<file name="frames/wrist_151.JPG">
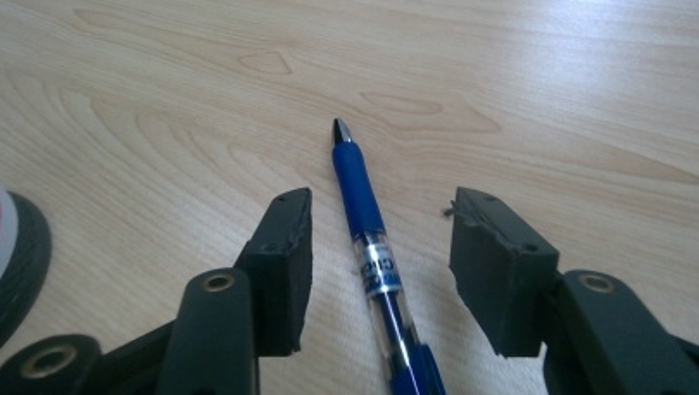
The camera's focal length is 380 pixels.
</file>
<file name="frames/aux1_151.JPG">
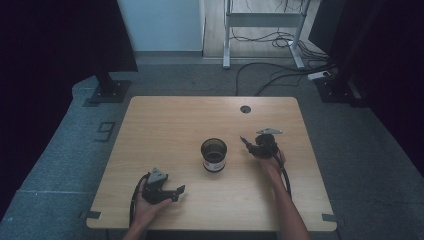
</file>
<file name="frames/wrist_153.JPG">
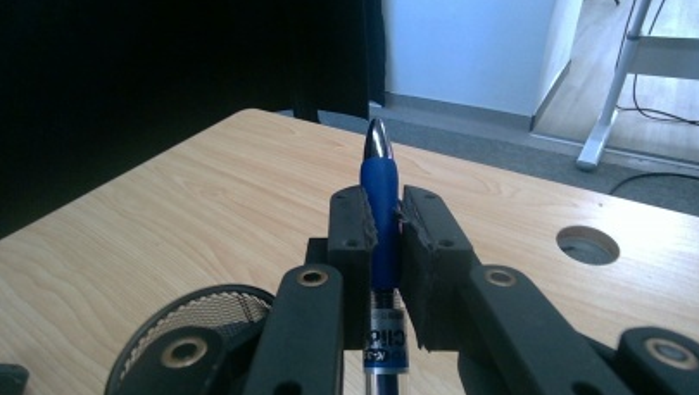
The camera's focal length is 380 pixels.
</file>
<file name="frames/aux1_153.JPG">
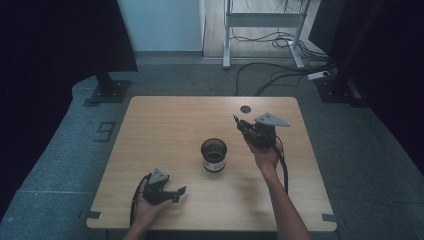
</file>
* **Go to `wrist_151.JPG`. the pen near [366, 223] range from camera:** 125 mm
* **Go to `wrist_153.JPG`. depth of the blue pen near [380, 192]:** 102 mm
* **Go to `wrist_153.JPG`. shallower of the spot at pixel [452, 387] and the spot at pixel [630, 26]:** the spot at pixel [452, 387]
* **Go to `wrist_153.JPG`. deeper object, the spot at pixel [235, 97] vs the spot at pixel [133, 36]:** the spot at pixel [235, 97]
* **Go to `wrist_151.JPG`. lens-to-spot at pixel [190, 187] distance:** 151 mm
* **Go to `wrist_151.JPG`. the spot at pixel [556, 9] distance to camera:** 190 mm
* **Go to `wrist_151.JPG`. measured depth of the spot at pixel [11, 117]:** 182 mm
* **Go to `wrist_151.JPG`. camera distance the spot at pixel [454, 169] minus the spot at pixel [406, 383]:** 44 mm
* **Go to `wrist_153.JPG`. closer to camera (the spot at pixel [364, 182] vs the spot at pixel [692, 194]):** the spot at pixel [364, 182]
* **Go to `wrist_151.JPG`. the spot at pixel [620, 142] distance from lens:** 145 mm
